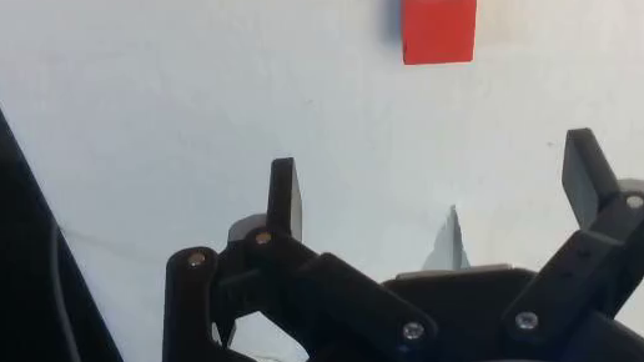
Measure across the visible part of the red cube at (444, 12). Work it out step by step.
Actual span ≈ 4.8 cm
Edge pixels: (402, 14), (475, 12)
Apparent span = √((475 - 402)² + (14 - 12)²) = 73 px
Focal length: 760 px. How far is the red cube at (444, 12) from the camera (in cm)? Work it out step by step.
Distance from the camera = focal length × actual span / apparent span = 760 × 4.8 / 73 = 50.0 cm
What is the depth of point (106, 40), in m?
0.586
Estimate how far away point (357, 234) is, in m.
0.731
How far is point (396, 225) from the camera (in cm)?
72.2
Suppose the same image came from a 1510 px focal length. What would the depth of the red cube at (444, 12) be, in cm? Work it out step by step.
Distance from the camera = focal length × actual span / apparent span = 1510 × 4.8 / 73 = 99.3 cm
